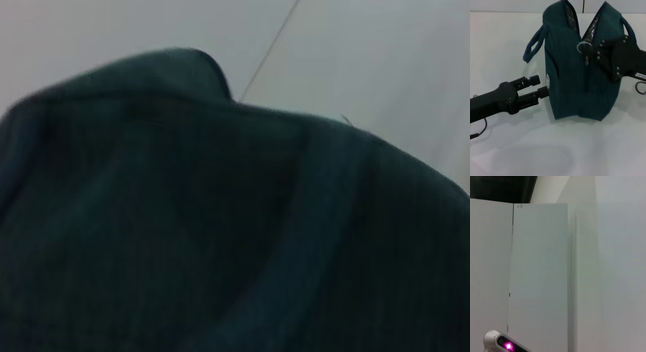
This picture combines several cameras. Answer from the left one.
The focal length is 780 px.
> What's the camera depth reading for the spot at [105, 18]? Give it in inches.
22
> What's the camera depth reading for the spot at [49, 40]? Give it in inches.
21
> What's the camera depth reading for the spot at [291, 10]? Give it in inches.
29
